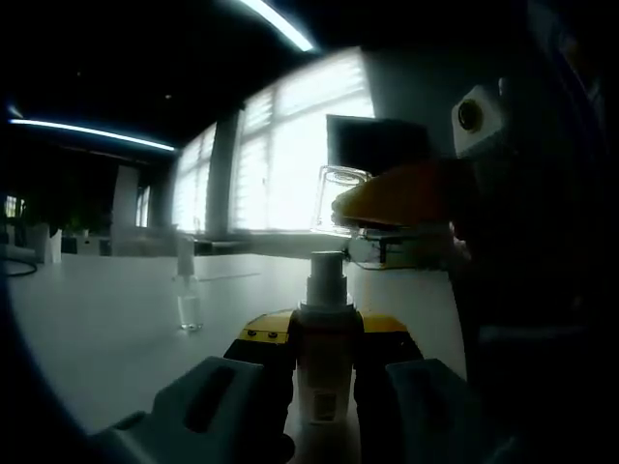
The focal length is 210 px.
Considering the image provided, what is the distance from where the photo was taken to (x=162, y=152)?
3.462 metres

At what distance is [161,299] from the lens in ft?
0.938

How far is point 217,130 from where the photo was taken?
271.2cm

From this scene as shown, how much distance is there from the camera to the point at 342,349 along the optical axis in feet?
0.277

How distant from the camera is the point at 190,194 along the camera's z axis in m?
2.979

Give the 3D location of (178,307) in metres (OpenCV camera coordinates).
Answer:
(-0.231, 0.142, 0.267)

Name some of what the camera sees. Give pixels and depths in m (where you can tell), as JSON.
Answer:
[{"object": "pump bottle", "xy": [323, 375], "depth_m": 0.085}, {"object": "clear cover", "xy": [330, 199]}, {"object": "small clear bottle", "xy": [187, 300]}, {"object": "white table", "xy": [106, 318]}]

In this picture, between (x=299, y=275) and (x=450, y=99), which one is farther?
(x=450, y=99)

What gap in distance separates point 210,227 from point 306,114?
72.85 inches

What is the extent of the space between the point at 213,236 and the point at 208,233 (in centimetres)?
15.4

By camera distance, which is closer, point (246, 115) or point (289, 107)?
point (289, 107)

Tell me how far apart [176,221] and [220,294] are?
146.99 inches

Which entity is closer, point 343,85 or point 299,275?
point 299,275

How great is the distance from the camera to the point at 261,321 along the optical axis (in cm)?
8.9

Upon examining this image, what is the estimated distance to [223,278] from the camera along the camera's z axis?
54.5 cm

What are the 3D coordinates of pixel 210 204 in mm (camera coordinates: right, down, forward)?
(-1438, -260, 2532)

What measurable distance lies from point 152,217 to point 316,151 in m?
4.964

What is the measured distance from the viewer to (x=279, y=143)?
1962 mm
